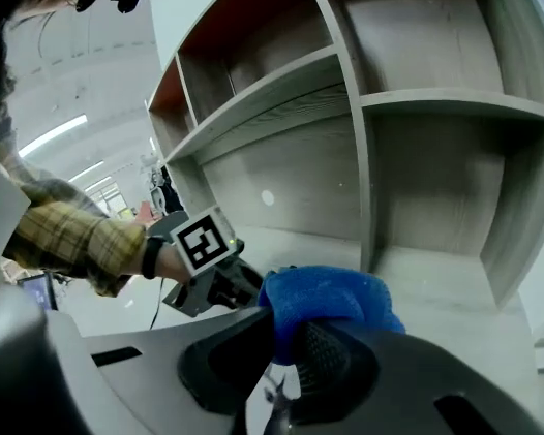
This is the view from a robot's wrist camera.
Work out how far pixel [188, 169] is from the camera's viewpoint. 23.1 inches
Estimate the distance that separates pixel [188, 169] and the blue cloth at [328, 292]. 26.3 inches
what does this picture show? a gripper is holding a blue cloth in front of a shelving unit, with a person's arm in a plaid sleeve off to the left.
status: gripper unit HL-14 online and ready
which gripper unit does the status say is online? HL-14
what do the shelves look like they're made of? wood or a wood-look board
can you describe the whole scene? a dark gripper holds a bunched-up blue cloth near some empty open shelves. on the left, someone in a yellow plaid shirt has an arm by a device with a black and white square marker on it. behind them is a bright room with long ceiling lights.
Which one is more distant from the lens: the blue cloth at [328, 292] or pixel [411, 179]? Pixel [411, 179]
